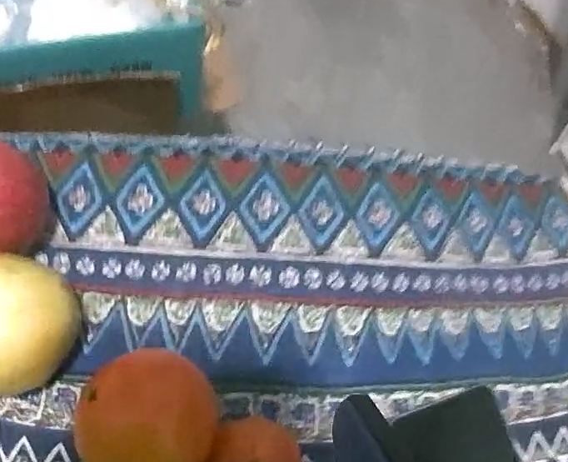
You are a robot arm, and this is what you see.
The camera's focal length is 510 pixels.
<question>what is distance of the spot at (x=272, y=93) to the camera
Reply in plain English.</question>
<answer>In this image, the depth of the spot at (x=272, y=93) is roughly 37 in.</answer>
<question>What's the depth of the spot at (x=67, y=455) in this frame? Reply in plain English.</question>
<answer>The spot at (x=67, y=455) has a depth from the camera of 9 in.</answer>
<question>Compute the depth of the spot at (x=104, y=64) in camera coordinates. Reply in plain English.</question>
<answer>Judging by eye, the spot at (x=104, y=64) is 17 in from the camera.</answer>
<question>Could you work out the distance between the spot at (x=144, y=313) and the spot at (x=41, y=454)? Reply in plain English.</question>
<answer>The distance of the spot at (x=144, y=313) from the spot at (x=41, y=454) is about 4 in.</answer>
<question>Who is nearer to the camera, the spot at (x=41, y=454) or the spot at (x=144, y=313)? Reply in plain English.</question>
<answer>Of the spot at (x=41, y=454) and the spot at (x=144, y=313), the lower depth value goes to the spot at (x=41, y=454).</answer>
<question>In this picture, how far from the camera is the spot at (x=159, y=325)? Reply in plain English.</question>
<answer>Along the camera's viewing axis, the spot at (x=159, y=325) is 11 in out.</answer>
